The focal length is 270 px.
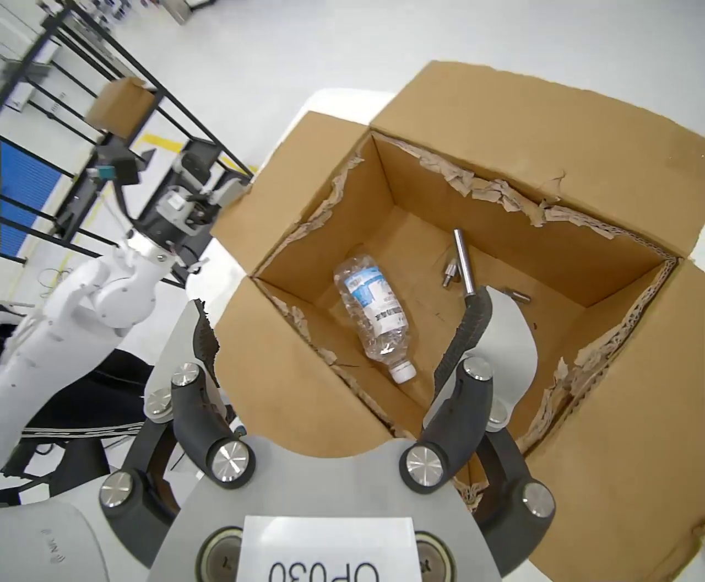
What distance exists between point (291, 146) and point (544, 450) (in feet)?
1.402

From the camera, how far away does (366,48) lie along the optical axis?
1.682m

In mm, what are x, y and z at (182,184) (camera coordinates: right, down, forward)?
(-257, -161, 426)

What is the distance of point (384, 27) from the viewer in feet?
5.473

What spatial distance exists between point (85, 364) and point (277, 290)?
11.72 inches

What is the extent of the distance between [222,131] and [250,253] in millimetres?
2263

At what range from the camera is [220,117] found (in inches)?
84.75

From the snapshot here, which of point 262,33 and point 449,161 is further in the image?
point 262,33

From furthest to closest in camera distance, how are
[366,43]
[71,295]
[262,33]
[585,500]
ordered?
[262,33] > [366,43] > [71,295] > [585,500]

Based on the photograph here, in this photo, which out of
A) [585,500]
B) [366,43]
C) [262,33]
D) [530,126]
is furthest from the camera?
[262,33]

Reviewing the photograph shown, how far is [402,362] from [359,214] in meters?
0.218

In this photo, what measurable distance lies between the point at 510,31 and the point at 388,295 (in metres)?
1.831

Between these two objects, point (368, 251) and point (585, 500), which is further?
point (368, 251)

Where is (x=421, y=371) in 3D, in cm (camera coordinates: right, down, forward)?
(10.9, 12.1, 35.4)

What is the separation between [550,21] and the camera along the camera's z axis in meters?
1.165

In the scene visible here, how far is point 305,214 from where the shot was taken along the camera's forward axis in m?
0.326

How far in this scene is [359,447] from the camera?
0.215m

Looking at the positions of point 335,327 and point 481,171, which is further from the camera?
point 335,327

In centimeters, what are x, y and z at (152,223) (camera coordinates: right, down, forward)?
(-26.8, -8.5, 37.2)

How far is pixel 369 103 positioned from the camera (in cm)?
54.1

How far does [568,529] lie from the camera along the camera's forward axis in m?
0.164

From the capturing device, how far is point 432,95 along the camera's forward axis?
0.288m

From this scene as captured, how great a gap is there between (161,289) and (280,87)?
1726 mm
